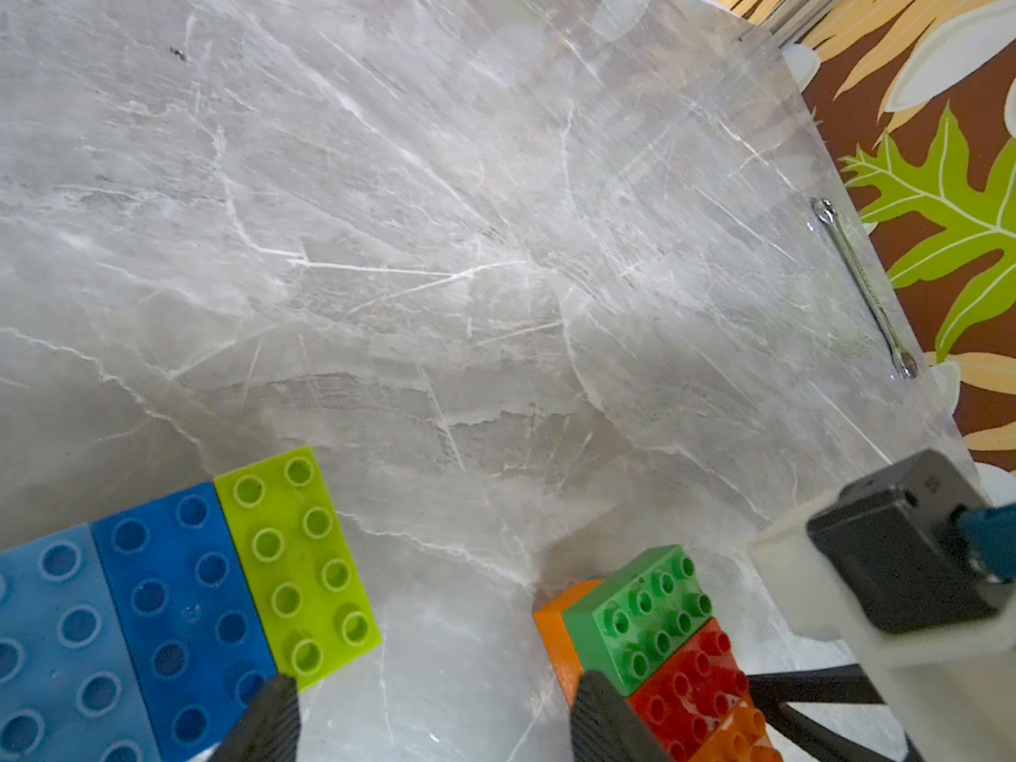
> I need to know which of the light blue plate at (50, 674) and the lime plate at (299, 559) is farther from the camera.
the lime plate
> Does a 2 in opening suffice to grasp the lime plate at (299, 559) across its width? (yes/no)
yes
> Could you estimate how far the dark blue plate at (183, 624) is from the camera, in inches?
5.6 in
